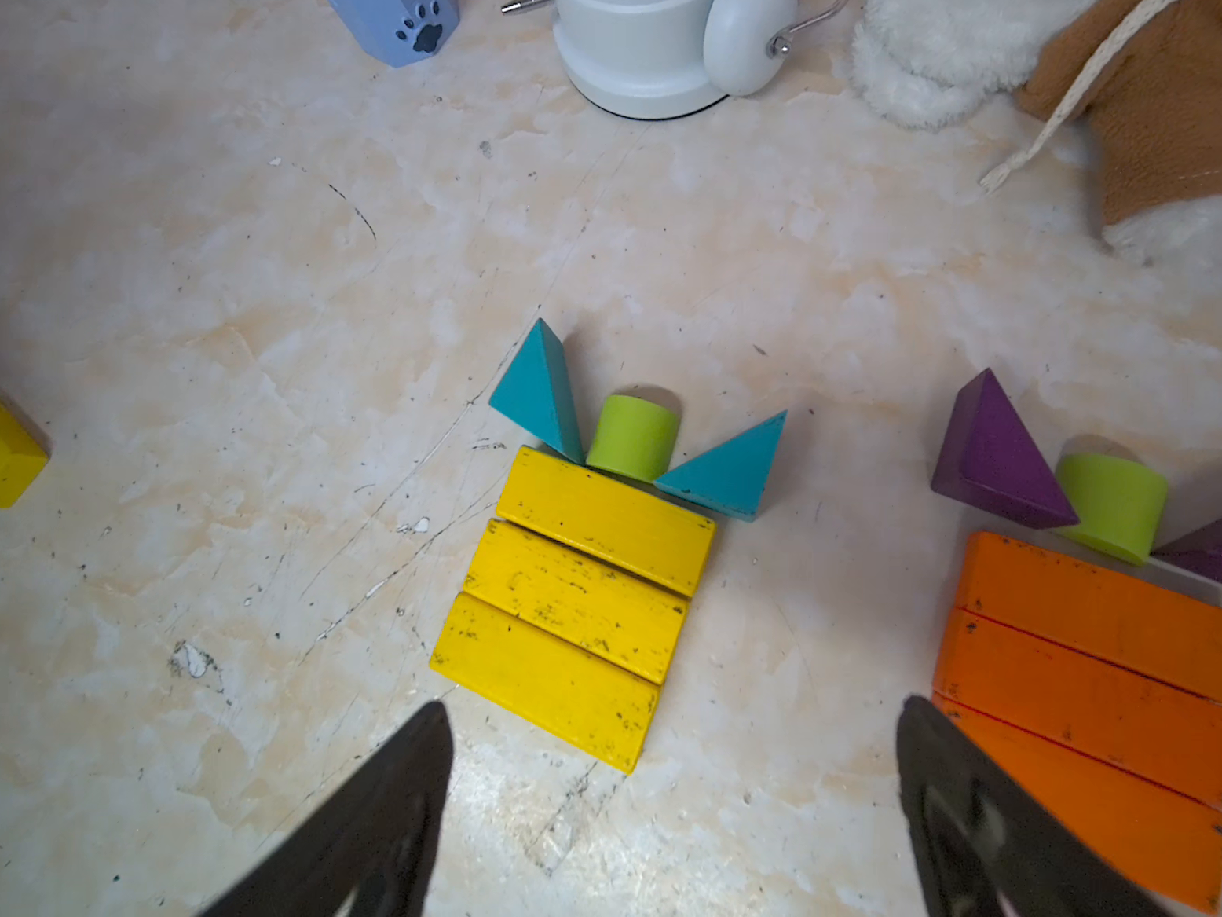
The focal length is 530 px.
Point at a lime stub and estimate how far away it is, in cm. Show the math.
Position in the image: (633, 436)
Endpoints: (596, 426), (673, 450)
Apparent size = sqrt((673 - 596)^2 + (450 - 426)^2) = 81 px
Real size ≈ 3.4 cm
Depth = focal length * real size / apparent size = 530 * 3.4 / 81 = 22.2 cm
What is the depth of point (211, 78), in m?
0.320
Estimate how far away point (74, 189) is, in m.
0.315
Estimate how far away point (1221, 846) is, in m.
0.168
